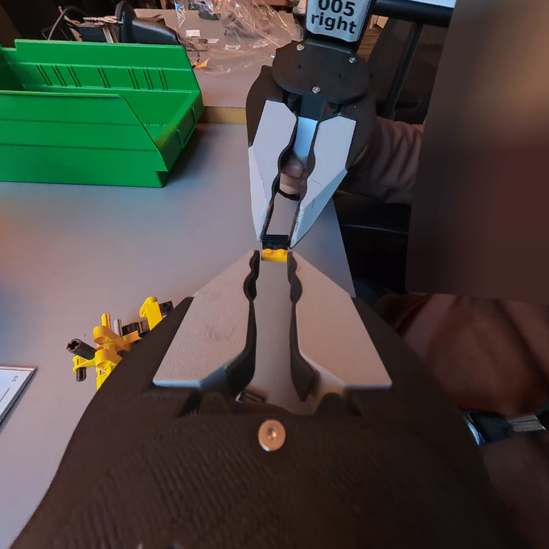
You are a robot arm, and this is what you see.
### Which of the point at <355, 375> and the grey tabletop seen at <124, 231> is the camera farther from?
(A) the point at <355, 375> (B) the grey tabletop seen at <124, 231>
B

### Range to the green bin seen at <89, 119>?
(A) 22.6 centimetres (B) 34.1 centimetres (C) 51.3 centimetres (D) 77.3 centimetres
A

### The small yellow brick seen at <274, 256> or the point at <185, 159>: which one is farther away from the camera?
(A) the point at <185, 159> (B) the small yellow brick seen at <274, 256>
A

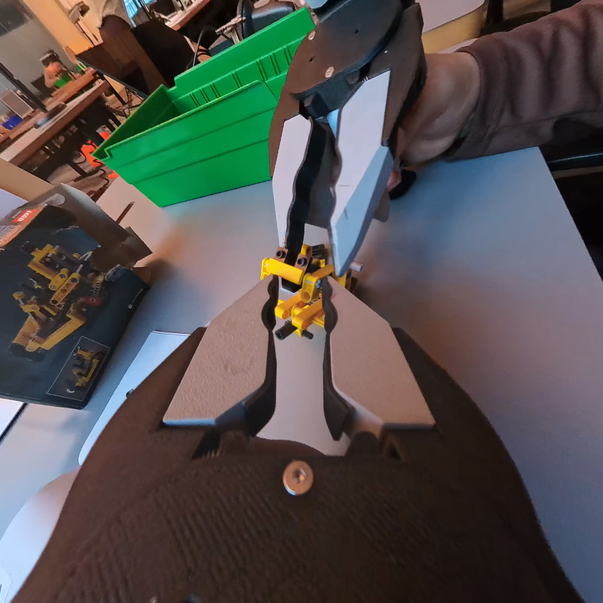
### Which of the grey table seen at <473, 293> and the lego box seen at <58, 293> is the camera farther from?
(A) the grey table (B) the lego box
B

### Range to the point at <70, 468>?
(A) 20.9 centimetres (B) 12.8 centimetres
A

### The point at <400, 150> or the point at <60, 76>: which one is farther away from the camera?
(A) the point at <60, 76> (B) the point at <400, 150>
A

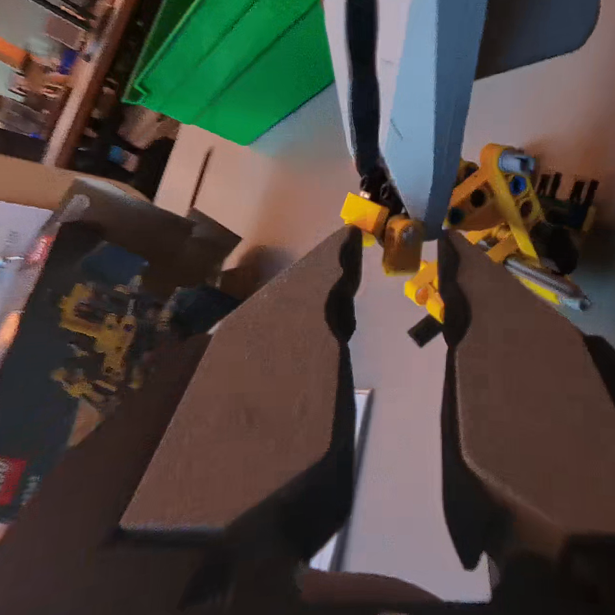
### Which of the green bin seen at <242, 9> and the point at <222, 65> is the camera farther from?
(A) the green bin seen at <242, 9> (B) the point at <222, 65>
B

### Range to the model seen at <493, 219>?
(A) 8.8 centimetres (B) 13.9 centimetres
B

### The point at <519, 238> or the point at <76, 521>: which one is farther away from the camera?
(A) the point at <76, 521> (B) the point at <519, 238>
B

